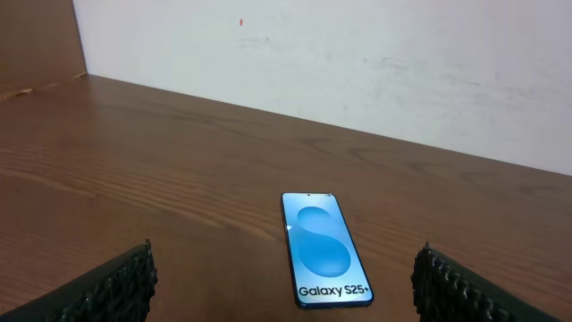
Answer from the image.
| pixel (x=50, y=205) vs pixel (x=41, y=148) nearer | pixel (x=50, y=205) |
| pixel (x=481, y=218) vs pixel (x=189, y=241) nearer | pixel (x=189, y=241) |
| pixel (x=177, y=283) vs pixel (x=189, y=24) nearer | pixel (x=177, y=283) |
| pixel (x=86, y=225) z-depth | 29.6 cm |
